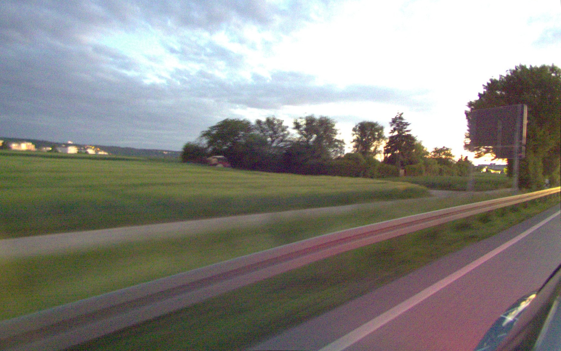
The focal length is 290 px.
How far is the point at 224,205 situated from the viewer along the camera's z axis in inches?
541

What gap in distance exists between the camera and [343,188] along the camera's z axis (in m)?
22.1

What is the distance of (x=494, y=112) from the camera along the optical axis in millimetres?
15809

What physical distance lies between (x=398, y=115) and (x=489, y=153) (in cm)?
4259

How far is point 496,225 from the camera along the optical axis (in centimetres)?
817

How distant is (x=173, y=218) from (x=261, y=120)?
44339 millimetres

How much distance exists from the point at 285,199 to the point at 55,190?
10.9 metres

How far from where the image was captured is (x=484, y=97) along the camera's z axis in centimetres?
3049

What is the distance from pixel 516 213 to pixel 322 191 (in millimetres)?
9910

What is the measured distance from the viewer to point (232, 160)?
53.5 m

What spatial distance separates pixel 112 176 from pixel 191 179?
5446 mm

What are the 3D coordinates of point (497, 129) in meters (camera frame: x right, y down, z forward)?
(11.95, -2.21, 15.68)

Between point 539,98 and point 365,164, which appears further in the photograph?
point 365,164

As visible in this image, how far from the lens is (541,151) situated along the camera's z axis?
1186 inches

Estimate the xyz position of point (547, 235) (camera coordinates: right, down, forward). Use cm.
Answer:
(662, 148, 710)

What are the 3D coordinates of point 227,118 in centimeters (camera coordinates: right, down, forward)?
(-990, -1029, 5839)

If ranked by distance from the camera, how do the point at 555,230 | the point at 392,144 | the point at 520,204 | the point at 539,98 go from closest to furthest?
the point at 555,230 → the point at 520,204 → the point at 539,98 → the point at 392,144

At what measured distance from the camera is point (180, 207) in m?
12.5

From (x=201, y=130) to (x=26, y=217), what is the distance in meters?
50.7

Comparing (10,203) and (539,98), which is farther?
(539,98)

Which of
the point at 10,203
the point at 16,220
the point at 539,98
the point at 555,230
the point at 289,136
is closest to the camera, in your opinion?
the point at 555,230

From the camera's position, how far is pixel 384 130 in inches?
3138

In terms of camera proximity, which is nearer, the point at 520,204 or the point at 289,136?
the point at 520,204
